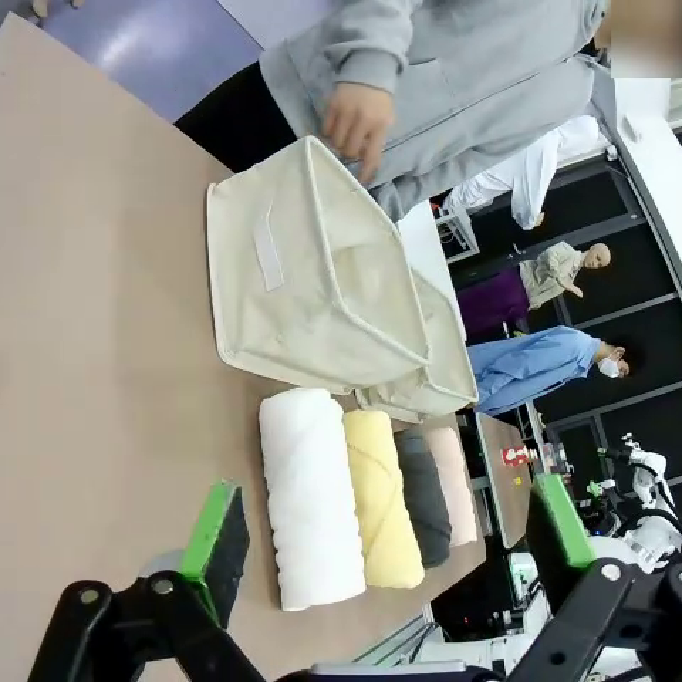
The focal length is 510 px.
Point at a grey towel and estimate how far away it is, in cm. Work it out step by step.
Position in the image: (424, 493)
Edges: (407, 431), (440, 562)
Apparent size = sqrt((440 - 407)^2 + (562 - 431)^2) = 135 px
Actual size ≈ 20.2 cm
Distance from the camera = focal length * actual size / apparent size = 510 * 20.2 / 135 = 76.3 cm
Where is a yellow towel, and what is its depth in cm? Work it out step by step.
Position in the image: (388, 539)
Edges: (371, 411), (396, 587)
Apparent size = sqrt((396 - 371)^2 + (587 - 411)^2) = 178 px
Actual size ≈ 21.5 cm
Distance from the camera = focal length * actual size / apparent size = 510 * 21.5 / 178 = 61.6 cm
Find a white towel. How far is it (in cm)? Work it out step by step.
Position in the image: (303, 436)
Edges: (268, 503), (353, 491)
Apparent size = sqrt((353 - 268)^2 + (503 - 491)^2) = 86 px
Actual size ≈ 8.3 cm
Distance from the camera = focal length * actual size / apparent size = 510 * 8.3 / 86 = 49.2 cm
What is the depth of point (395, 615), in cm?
64.3
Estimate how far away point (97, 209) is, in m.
0.380
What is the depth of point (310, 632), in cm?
46.6
